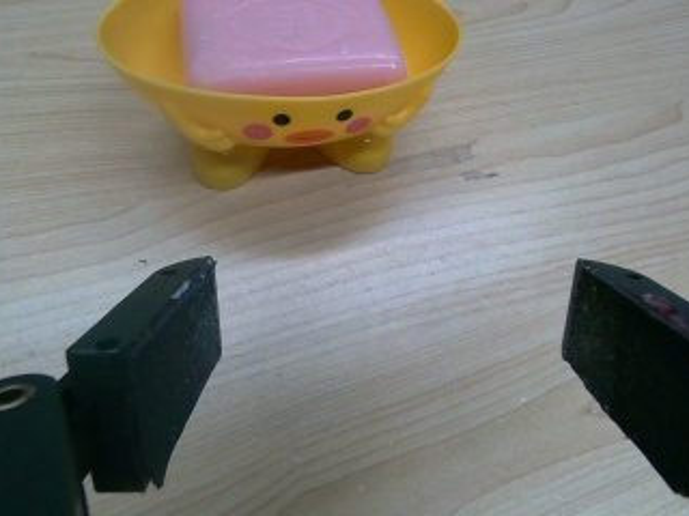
distance from camera to the bowl at (330, 112) (centimeters): 15.3
the spot at (412, 24) distance from lens (centimeters): 18.7
the bar at (289, 41) depth value (centimeters): 16.0
the spot at (186, 342) depth (centimeters): 8.2
the bar at (289, 41) / the bowl at (330, 112) distance (centimeters): 3.1
viewer distance to the spot at (603, 385) (centimeters): 8.6
